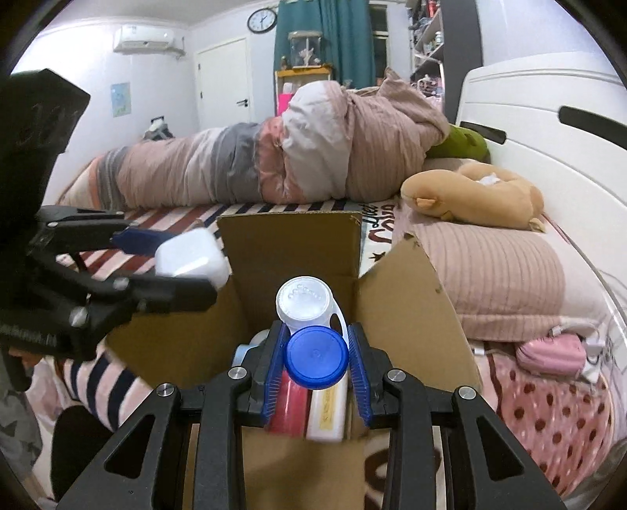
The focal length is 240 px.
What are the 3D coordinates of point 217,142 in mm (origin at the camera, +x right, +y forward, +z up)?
(-283, 607, 371)

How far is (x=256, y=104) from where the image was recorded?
2.598m

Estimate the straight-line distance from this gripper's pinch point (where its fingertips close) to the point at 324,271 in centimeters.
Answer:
10.8

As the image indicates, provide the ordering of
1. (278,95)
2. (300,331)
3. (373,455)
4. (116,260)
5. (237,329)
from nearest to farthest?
1. (300,331)
2. (373,455)
3. (237,329)
4. (116,260)
5. (278,95)

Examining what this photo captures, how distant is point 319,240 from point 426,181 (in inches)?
12.44

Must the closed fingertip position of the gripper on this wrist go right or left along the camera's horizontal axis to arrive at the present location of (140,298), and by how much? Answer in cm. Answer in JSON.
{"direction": "left", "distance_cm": 7.3}

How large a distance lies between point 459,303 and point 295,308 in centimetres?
24.2

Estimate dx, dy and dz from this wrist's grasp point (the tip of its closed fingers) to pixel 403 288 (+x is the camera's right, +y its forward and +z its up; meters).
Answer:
(0.064, 0.037, 0.022)

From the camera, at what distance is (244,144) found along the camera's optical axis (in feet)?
1.959

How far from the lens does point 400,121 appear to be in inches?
19.53

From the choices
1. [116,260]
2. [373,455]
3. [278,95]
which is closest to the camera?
[373,455]

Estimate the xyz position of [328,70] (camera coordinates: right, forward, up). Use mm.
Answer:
(171, 1999, 2178)

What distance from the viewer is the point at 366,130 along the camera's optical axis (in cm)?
50.7

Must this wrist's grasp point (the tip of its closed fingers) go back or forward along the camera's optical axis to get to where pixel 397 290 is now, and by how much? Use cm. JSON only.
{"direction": "forward", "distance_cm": 4.2}

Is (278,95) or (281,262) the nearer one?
(281,262)

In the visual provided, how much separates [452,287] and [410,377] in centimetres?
24.4

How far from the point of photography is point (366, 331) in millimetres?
178

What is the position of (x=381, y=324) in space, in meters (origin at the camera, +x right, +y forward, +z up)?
(0.049, 0.167, -0.041)

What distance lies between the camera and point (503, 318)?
23.6 cm

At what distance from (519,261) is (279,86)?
2.987m

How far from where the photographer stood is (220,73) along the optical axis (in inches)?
91.98

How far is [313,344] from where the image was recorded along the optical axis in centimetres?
10.7

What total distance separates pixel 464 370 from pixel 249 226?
0.195 meters

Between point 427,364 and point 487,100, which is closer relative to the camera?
point 427,364

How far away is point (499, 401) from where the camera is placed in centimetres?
18.8

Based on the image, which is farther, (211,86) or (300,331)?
(211,86)

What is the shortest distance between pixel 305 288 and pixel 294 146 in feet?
1.700
